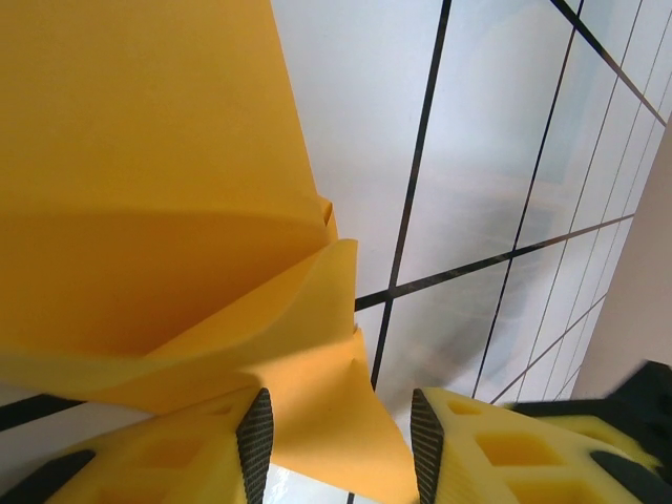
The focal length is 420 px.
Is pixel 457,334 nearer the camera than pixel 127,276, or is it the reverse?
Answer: pixel 127,276
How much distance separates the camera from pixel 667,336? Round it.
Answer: 54 centimetres
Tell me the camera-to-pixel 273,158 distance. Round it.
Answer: 8 centimetres
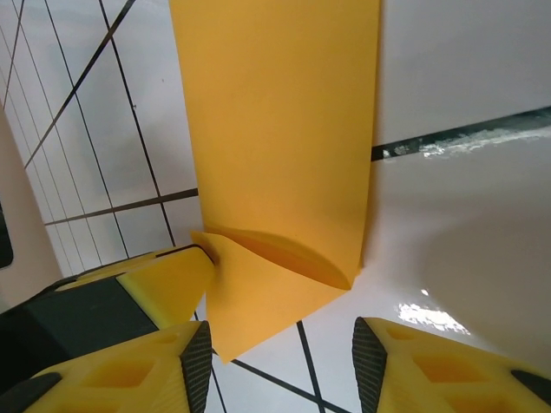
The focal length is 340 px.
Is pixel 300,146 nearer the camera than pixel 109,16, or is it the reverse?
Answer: pixel 300,146
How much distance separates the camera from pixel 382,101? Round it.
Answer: 9 centimetres
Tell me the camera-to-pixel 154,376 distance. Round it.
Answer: 6 centimetres
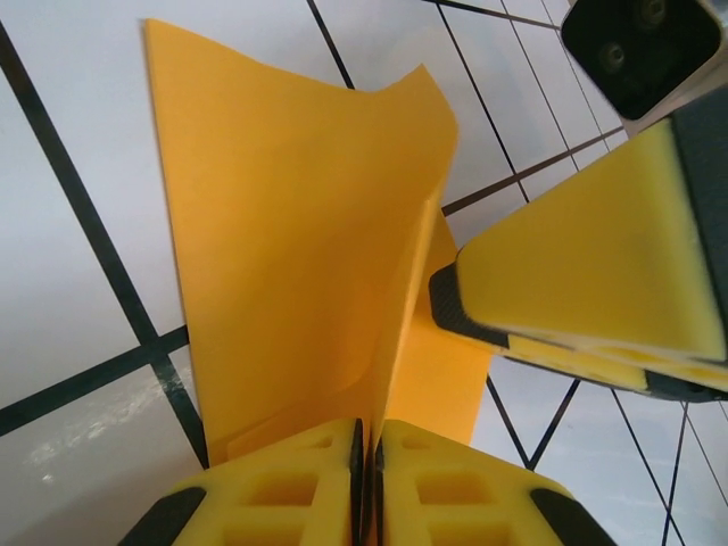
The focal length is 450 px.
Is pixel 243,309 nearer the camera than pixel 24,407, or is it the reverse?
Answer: pixel 24,407
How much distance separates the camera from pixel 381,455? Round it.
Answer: 7 centimetres
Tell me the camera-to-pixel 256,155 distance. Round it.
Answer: 12 centimetres
